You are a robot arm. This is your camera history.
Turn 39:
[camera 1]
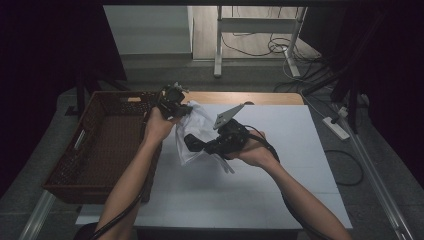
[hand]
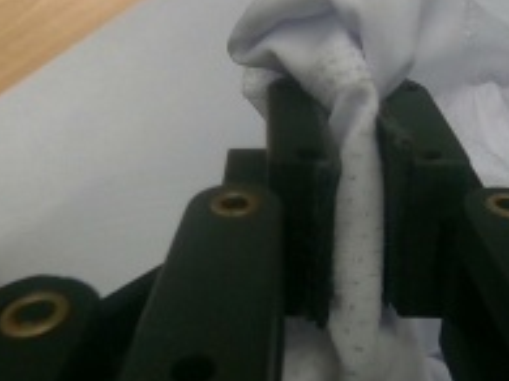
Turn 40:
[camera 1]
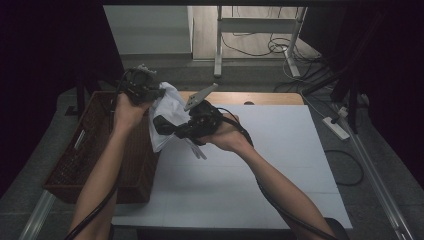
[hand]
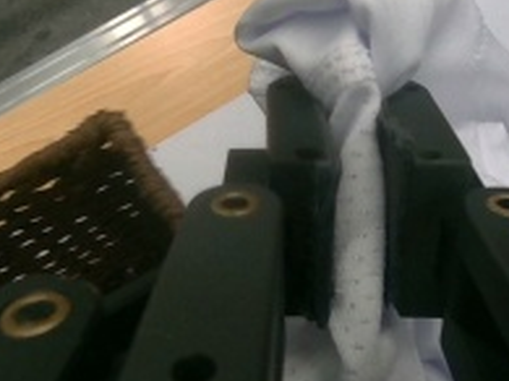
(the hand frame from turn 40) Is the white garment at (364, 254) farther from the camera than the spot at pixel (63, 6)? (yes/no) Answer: No
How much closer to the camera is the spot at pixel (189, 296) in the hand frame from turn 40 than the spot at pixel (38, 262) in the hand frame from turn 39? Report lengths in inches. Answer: 7.3 inches
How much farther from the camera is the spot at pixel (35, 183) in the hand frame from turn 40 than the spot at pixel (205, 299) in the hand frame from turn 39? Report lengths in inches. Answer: 6.4 inches
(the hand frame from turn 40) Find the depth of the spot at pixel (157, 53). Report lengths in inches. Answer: ~16.4 inches
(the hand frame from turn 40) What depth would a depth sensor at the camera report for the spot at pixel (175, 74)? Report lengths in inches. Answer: ~16.0 inches
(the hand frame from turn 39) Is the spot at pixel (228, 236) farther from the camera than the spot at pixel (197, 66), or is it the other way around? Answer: The spot at pixel (197, 66)
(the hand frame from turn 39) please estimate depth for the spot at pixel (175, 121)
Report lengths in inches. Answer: ~10.4 inches
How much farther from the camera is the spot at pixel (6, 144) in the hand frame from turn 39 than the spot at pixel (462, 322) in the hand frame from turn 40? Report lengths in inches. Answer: 7.6 inches
